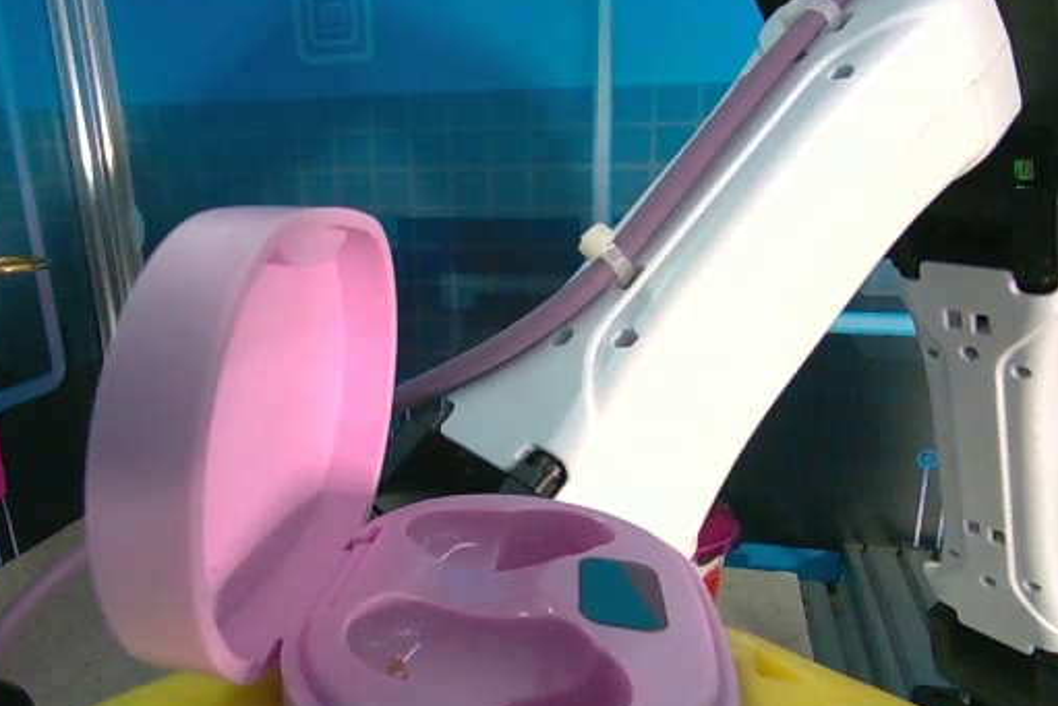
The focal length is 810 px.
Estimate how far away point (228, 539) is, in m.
0.07
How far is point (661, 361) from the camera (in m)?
0.19
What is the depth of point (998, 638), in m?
0.38
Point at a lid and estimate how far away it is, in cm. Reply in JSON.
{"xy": [241, 437], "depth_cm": 8.1}
